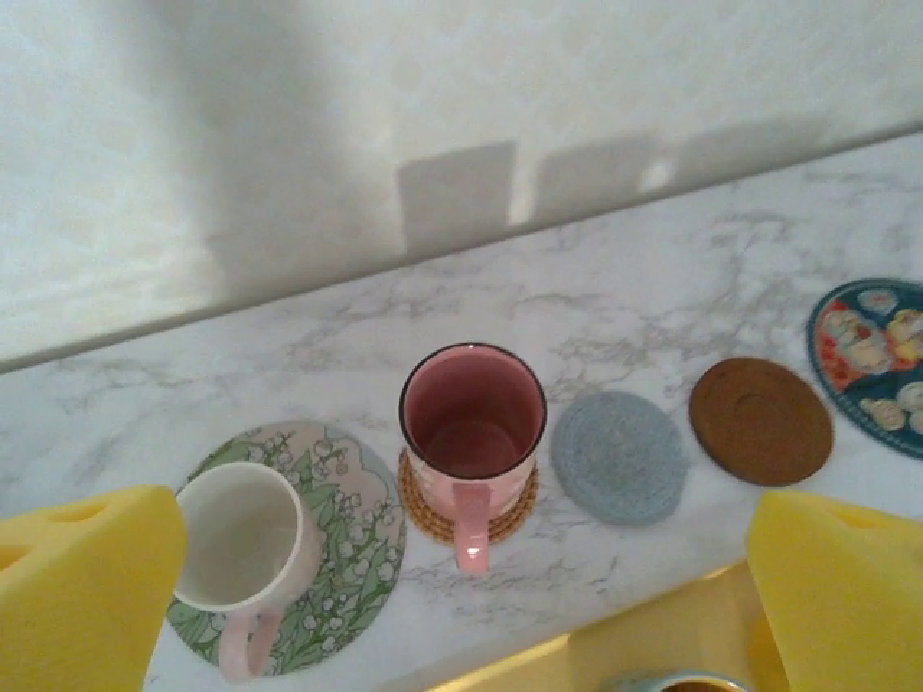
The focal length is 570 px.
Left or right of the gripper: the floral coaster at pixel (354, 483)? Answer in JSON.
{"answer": "left"}
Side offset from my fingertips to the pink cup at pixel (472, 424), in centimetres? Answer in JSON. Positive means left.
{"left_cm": -0.4}
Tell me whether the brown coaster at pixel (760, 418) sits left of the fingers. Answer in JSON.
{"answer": false}
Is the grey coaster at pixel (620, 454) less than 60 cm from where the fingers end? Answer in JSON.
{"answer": true}
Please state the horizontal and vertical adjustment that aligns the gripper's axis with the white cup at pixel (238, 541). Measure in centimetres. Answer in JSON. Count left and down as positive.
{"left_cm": 16.6, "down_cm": 25.5}
